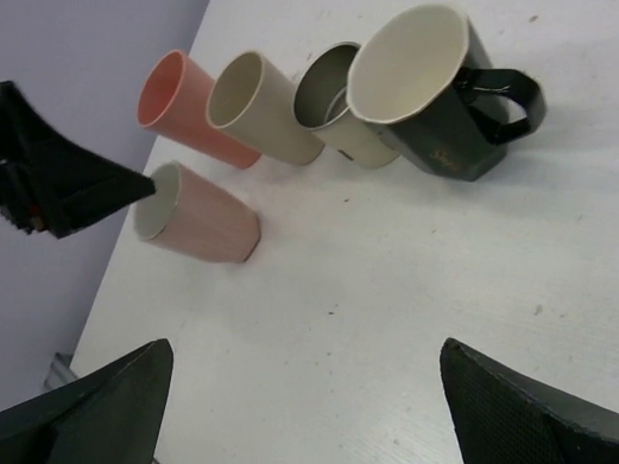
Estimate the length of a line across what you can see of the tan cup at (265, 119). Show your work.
Real size: about 6.8 cm
Opposite edges: (251, 146), (288, 79)
Apparent size = sqrt((288 - 251)^2 + (146 - 79)^2) = 77 px
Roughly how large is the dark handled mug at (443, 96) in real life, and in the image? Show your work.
Real size: about 12.0 cm
Opposite edges: (377, 33), (505, 155)
Apparent size = sqrt((505 - 377)^2 + (155 - 33)^2) = 177 px
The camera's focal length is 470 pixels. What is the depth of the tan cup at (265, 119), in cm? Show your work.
Distance = focal length * real size / apparent size = 470 * 6.8 / 77 = 41.5 cm
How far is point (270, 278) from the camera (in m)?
0.475
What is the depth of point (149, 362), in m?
0.127
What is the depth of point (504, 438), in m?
0.099
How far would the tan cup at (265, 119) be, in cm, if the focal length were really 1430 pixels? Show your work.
Distance = focal length * real size / apparent size = 1430 * 6.8 / 77 = 126.3 cm
